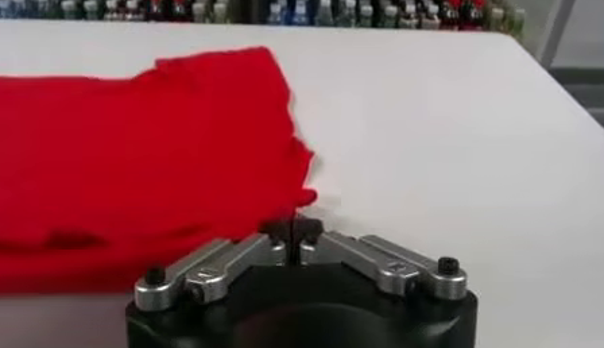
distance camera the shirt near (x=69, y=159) I'd say 41.1 centimetres.
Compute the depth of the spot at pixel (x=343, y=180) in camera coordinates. About 40.7 centimetres.
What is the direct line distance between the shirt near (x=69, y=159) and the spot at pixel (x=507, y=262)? That's roughly 38.4 centimetres.
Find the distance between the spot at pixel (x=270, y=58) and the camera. Estimated at 56.6 centimetres.
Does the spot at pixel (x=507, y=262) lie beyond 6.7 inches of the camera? Yes
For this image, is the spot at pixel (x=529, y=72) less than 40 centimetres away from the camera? No
